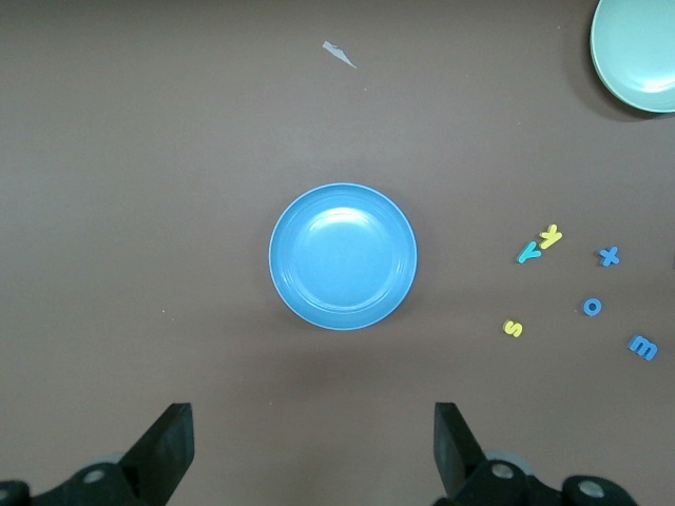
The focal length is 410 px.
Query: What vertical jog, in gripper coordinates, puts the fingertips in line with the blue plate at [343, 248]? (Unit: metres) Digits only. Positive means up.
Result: 0.040
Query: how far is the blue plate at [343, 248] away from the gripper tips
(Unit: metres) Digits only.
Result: 0.407
